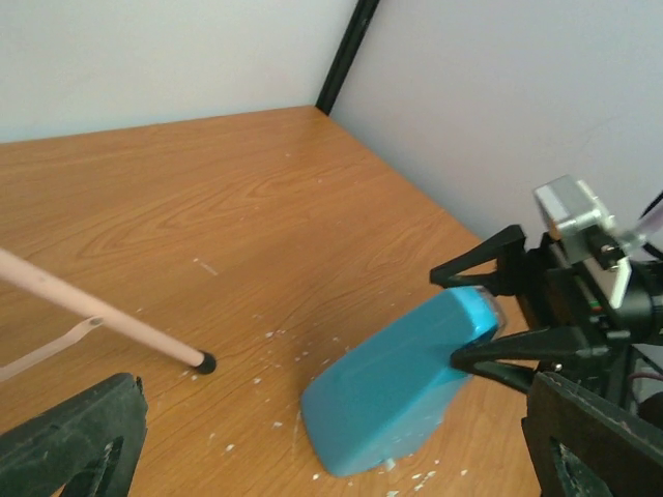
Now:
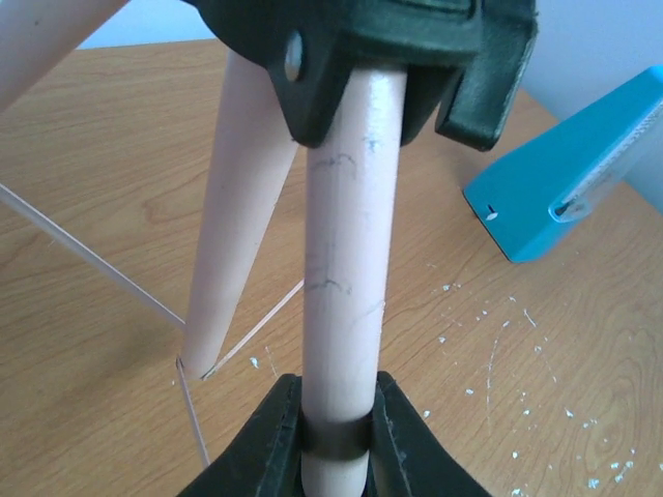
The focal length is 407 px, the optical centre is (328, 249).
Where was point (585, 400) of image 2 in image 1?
hidden
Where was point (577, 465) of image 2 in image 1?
[378, 480]
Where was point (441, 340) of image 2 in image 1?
[256, 380]
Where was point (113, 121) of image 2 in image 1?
out of view
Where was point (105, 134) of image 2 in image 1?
out of view
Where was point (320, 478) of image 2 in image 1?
moved
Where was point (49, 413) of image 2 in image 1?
out of view
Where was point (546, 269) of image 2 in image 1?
[374, 311]
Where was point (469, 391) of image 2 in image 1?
[278, 424]
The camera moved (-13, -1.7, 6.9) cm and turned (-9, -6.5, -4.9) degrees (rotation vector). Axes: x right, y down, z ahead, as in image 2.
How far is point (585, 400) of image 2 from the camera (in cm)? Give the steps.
Match in image 1: hidden, so can't triangulate
Depth: about 37.1 cm
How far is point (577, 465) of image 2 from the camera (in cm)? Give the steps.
Match in image 1: (378, 480)
Lens distortion: small
With the camera's turn undone = (378, 480) rotated by (9, 6.5, 4.9) degrees = (404, 410)
Disparity in x = 404 - 577 = -173 px
Pixels from centre = 404 - 328 = 76 px
Depth = (focal length * move right - pixels from centre * move ahead) / disparity = (407 * (-13) - 76 * 6.9) / (-173) = (-5291 - 524.4) / (-173) = -5815.4 / (-173) = 33.6 cm
